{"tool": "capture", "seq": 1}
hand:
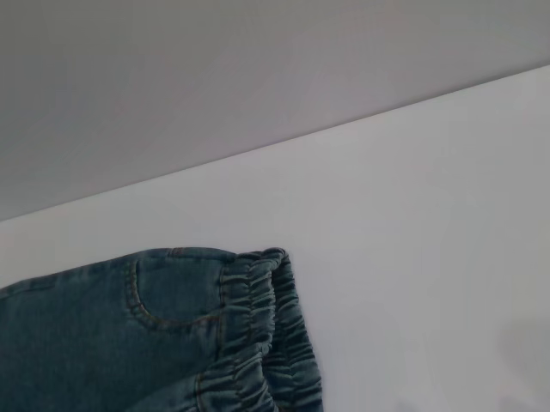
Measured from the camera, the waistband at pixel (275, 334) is 36.8cm away.
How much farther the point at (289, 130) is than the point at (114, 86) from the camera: 7.5cm.
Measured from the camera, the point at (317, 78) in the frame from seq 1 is 44.0cm away.
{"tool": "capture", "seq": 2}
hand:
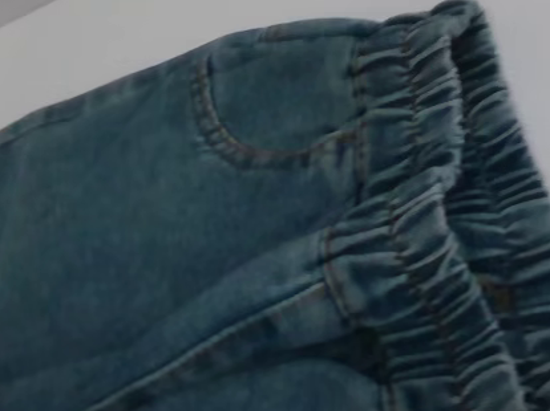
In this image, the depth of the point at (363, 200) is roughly 29.5cm.
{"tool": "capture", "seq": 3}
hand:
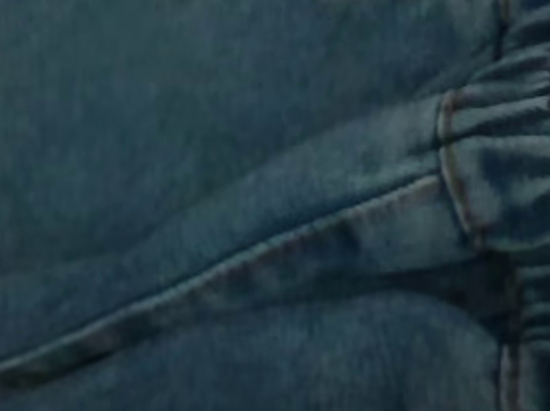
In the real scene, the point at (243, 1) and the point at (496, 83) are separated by 10.0cm, point to point.
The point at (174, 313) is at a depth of 27.3cm.
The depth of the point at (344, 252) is 26.0cm.
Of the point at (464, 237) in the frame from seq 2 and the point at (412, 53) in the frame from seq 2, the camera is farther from the point at (412, 53) in the frame from seq 2.
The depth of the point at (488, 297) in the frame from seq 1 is 35.0cm.
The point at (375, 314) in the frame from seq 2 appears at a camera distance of 25.9cm.
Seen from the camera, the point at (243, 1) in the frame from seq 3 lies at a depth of 33.3cm.
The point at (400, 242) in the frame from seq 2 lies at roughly 26.3cm from the camera.
